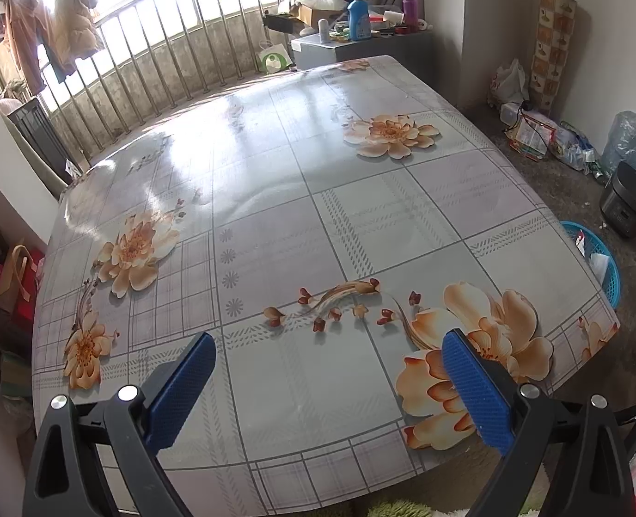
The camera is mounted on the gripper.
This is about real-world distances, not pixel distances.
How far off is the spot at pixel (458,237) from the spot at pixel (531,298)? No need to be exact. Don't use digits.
three inches
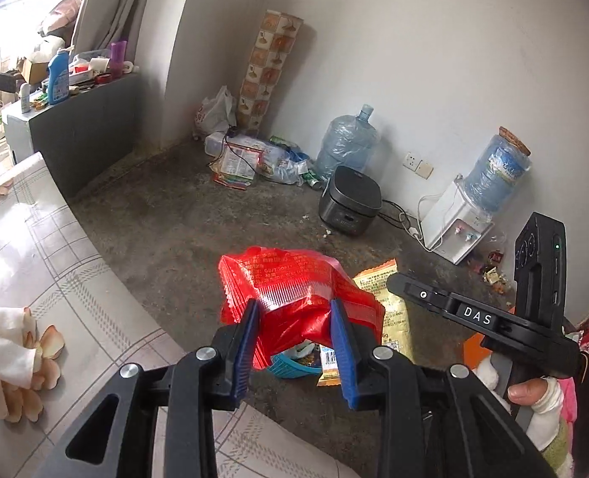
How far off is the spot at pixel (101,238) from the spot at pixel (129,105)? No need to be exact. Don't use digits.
twenty-five inches
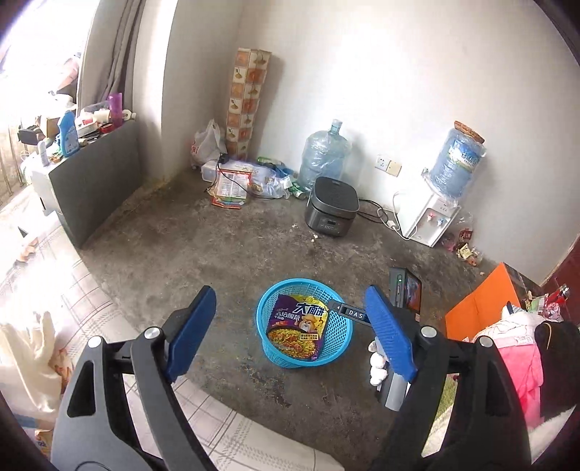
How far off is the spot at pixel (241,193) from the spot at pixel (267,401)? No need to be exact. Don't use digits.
thirty-nine inches
